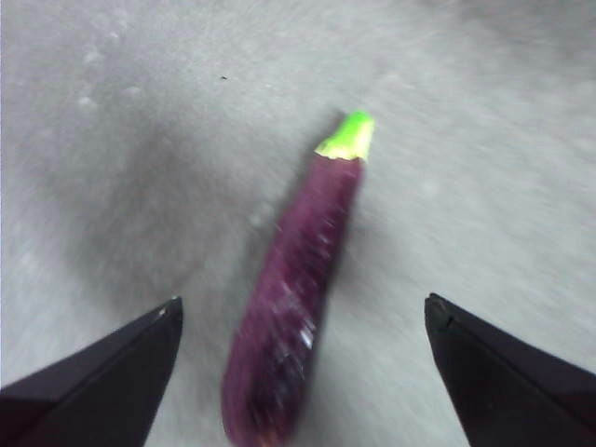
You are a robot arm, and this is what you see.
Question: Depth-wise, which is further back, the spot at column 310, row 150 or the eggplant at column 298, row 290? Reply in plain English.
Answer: Farther: the spot at column 310, row 150

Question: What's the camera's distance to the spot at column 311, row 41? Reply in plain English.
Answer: About 27.0 cm from the camera.

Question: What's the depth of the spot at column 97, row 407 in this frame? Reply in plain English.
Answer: Depth: 8.7 cm.

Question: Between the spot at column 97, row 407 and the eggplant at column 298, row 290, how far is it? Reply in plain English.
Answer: Roughly 12.7 cm in a straight line.

